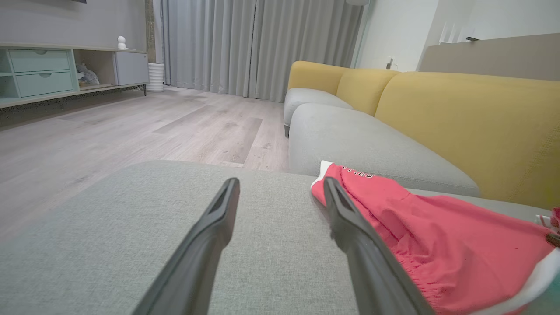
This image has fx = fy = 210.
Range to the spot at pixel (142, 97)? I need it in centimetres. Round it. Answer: ~241 cm
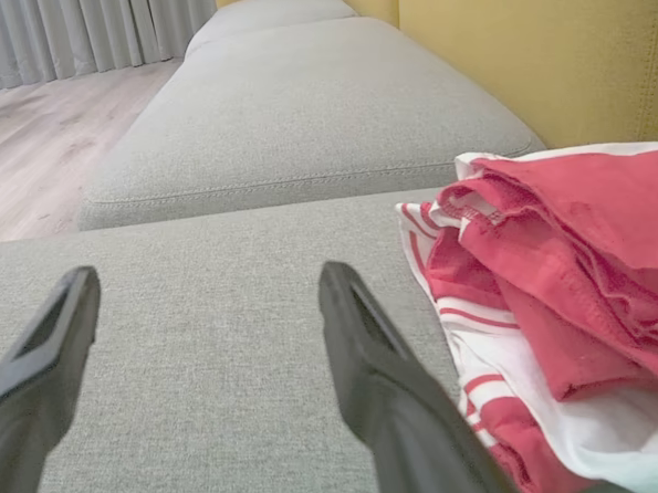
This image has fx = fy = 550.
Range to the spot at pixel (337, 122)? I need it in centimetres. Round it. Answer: ~67 cm
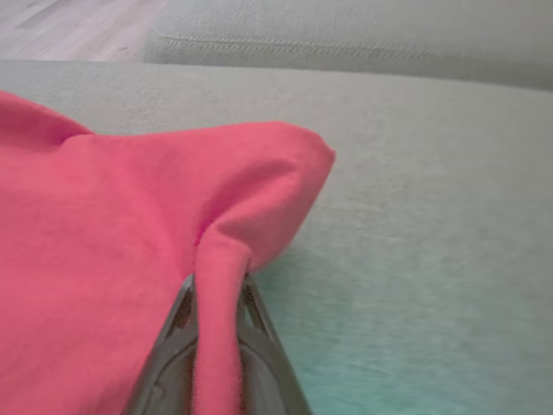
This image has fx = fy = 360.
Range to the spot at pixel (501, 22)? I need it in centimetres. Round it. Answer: ~44 cm
